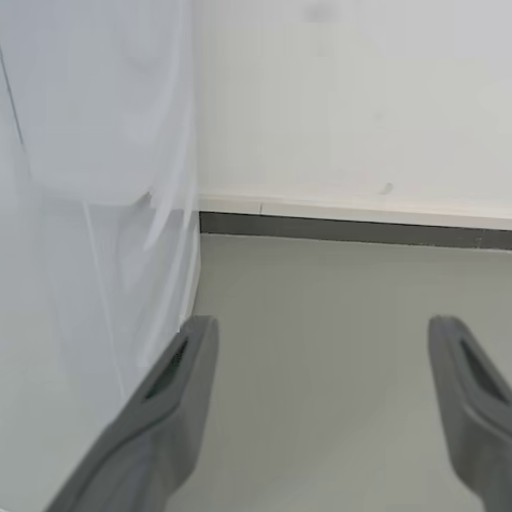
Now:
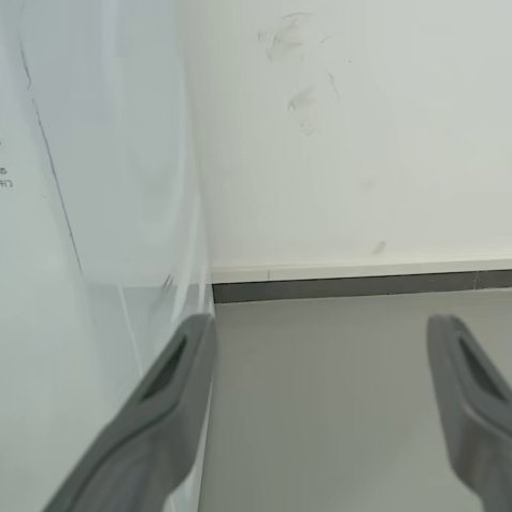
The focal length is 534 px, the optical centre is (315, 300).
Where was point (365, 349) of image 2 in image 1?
[356, 297]
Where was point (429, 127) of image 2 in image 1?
[458, 60]
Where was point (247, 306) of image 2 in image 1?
[236, 239]
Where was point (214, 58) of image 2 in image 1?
out of view
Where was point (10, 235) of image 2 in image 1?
out of view
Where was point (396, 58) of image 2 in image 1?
out of view
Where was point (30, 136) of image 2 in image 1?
out of view
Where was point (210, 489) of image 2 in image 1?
hidden
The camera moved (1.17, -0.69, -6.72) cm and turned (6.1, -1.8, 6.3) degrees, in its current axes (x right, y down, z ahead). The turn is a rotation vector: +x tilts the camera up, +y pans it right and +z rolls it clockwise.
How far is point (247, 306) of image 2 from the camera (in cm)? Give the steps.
In image 1: (236, 239)
Lens distortion: small
Without the rotation = (236, 239) rotated by (-6.1, 1.8, -6.3) degrees = (250, 304)
Disparity in x = 250 - 247 = 3 px, too small to triangulate
Depth by eye ≈ 103.0 cm
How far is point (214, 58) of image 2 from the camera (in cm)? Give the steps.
In image 1: out of view, so can't triangulate
Depth by eye ≈ 81.2 cm
